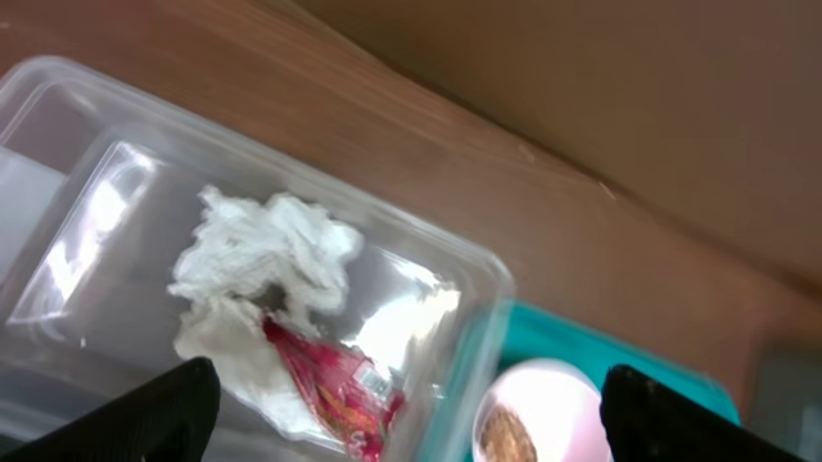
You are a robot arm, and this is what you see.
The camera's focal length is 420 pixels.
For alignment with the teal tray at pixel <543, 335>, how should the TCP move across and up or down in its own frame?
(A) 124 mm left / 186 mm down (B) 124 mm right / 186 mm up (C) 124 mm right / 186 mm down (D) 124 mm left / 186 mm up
(C)
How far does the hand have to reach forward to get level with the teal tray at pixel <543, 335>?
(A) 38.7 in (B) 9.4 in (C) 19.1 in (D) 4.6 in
(B)
